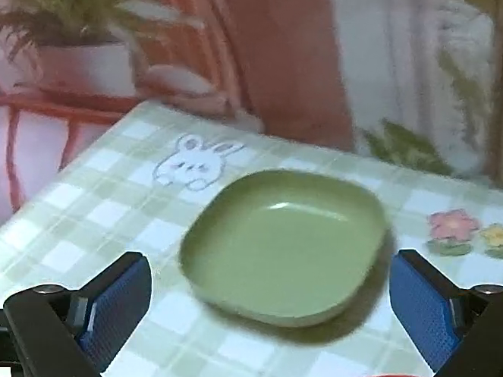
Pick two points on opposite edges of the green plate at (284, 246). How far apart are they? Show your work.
True span ≈ 14.3 cm
Opposite edges: (197, 218), (368, 272)
Span in the image = √((368 − 197)² + (272 − 218)²) = 179 px
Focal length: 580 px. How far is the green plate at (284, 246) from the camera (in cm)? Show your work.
Depth = focal length × true span / span in the image = 580 × 14.3 / 179 = 46.3 cm
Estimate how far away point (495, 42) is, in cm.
43.6
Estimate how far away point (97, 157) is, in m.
0.60
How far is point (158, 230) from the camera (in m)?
0.49
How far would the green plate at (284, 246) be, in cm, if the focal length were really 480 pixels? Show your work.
Depth = focal length × true span / span in the image = 480 × 14.3 / 179 = 38.3 cm
